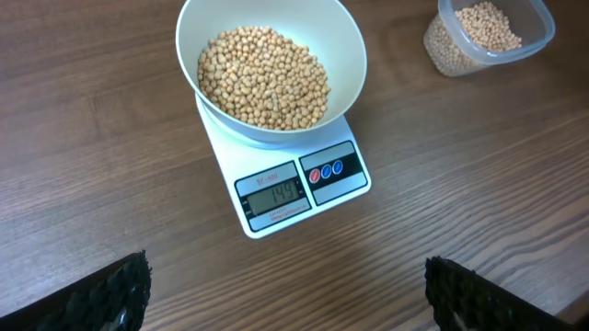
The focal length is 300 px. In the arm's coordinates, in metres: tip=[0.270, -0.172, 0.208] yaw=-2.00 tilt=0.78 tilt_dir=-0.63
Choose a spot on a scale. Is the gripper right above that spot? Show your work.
Scale: at (304, 184)
Spot straight below the gripper: (252, 264)
Offset right in the image ~ 0.051 m
Offset up in the image ~ 0.081 m
Image right, in the arm's axes = (cos(yaw), sin(yaw)) = (cos(-2.00), sin(-2.00)) = (-0.416, -0.909)
Image up, in the arm's axes = (-sin(yaw), cos(yaw)) = (0.909, -0.416)
Move = offset right * image right + offset up * image up = 0.051 * (-0.416, -0.909) + 0.081 * (0.909, -0.416) = (0.052, -0.080) m
New position = tip + move = (0.270, -0.172) + (0.052, -0.080) = (0.322, -0.252) m
Distance to move = sqrt(0.052**2 + (-0.080)**2) = 0.095 m
Lined up (within 0.02 m)? 0.095 >= 0.02, so no
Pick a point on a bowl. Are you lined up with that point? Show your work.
Bowl: at (345, 41)
Spot straight below the gripper: (252, 264)
Offset right in the image ~ 0.078 m
Offset up in the image ~ 0.213 m
Image right, in the arm's axes = (cos(yaw), sin(yaw)) = (cos(-2.00), sin(-2.00)) = (-0.416, -0.909)
Image up, in the arm's axes = (-sin(yaw), cos(yaw)) = (0.909, -0.416)
Move = offset right * image right + offset up * image up = 0.078 * (-0.416, -0.909) + 0.213 * (0.909, -0.416) = (0.161, -0.160) m
New position = tip + move = (0.270, -0.172) + (0.161, -0.160) = (0.431, -0.332) m
Distance to move = sqrt(0.161**2 + (-0.160)**2) = 0.227 m
Lined up (within 0.02 m)? 0.227 >= 0.02, so no
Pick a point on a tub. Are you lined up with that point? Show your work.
Tub: at (442, 41)
Spot straight below the gripper: (252, 264)
Offset right in the image ~ 0.232 m
Offset up in the image ~ 0.279 m
Image right, in the arm's axes = (cos(yaw), sin(yaw)) = (cos(-2.00), sin(-2.00)) = (-0.416, -0.909)
Image up, in the arm's axes = (-sin(yaw), cos(yaw)) = (0.909, -0.416)
Move = offset right * image right + offset up * image up = 0.232 * (-0.416, -0.909) + 0.279 * (0.909, -0.416) = (0.157, -0.327) m
New position = tip + move = (0.270, -0.172) + (0.157, -0.327) = (0.427, -0.499) m
Distance to move = sqrt(0.157**2 + (-0.327)**2) = 0.363 m
Lined up (within 0.02 m)? 0.363 >= 0.02, so no
